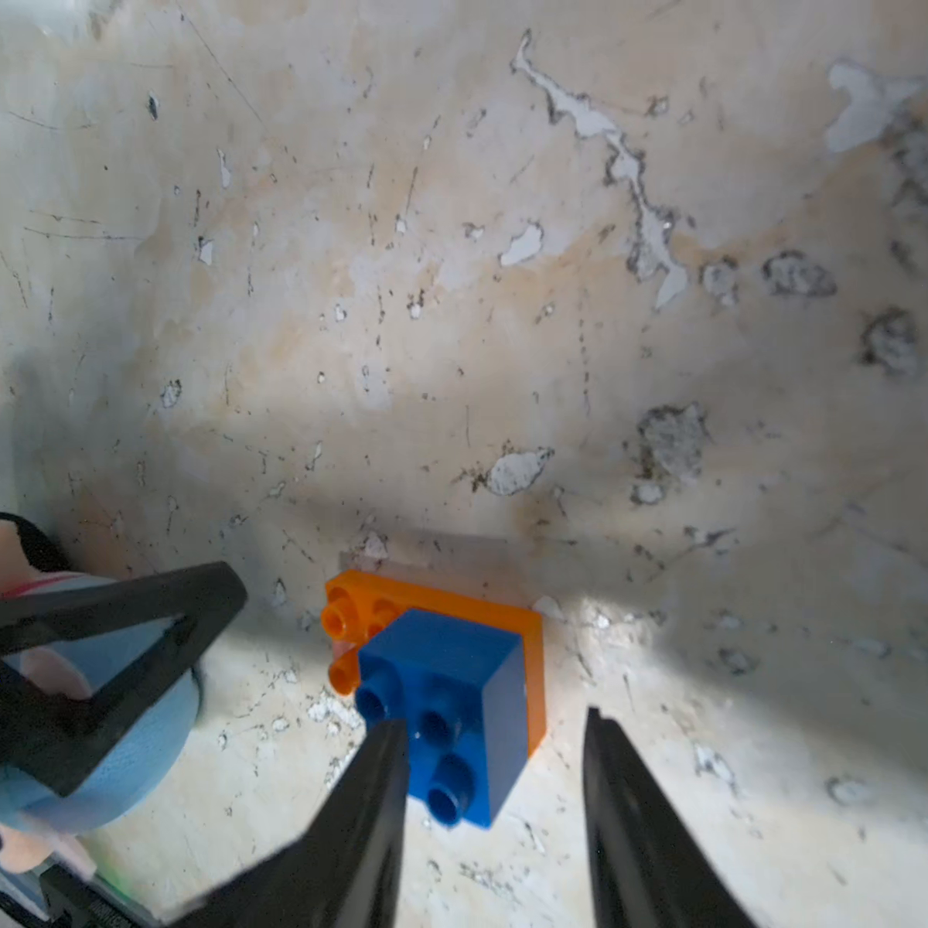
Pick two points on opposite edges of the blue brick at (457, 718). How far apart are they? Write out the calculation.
Real size ≈ 3.5 cm
Edges: (364, 718), (527, 718)
Apparent size = 527 - 364 = 163 px
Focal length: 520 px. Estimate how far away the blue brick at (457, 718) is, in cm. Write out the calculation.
Depth = focal length * real size / apparent size = 520 * 3.5 / 163 = 11.2 cm
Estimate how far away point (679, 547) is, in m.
0.104
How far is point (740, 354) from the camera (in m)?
0.092
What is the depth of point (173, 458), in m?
0.192
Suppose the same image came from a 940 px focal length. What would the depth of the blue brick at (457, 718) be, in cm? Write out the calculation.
Depth = focal length * real size / apparent size = 940 * 3.5 / 163 = 20.2 cm
